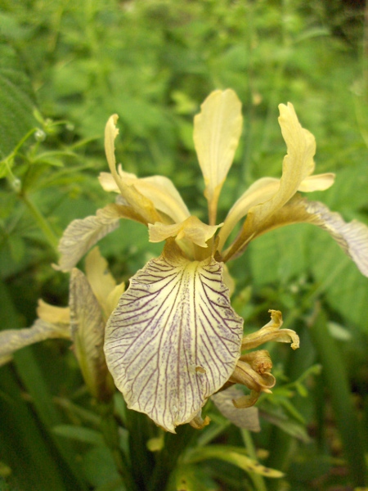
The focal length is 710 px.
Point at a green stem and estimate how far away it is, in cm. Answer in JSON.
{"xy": [41, 222], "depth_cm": 16.6}
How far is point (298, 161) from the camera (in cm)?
13.4
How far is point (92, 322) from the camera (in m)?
0.14
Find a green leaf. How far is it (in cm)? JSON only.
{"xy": [232, 459], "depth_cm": 15.7}
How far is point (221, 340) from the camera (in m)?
0.12
